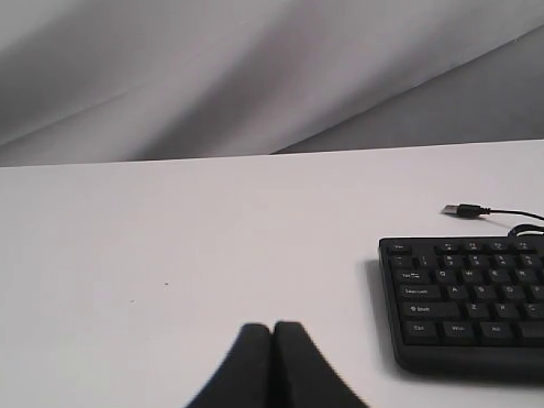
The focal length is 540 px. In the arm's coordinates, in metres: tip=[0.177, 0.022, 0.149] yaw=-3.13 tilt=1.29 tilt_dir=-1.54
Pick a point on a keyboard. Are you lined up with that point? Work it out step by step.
Keyboard: at (512, 309)
Going straight down, the gripper lands: below the image
Gap right in the image ~ 0.153 m
Gap up in the image ~ 0.187 m
Image right, in the arm's axes = (cos(yaw), sin(yaw)) = (cos(-3.13), sin(-3.13)) = (-1.000, -0.012)
Image up, in the arm's axes = (-sin(yaw), cos(yaw)) = (0.012, -1.000)
Move = gap right * image right + gap up * image up = 0.153 * (-1.000, -0.012) + 0.187 * (0.012, -1.000) = (-0.151, -0.189) m
New position = tip + move = (0.177, 0.022) + (-0.151, -0.189) = (0.026, -0.167) m
Distance to move = sqrt((-0.151)**2 + (-0.189)**2) = 0.242 m
Lined up (within 0.02 m)? 0.242 >= 0.02, so no
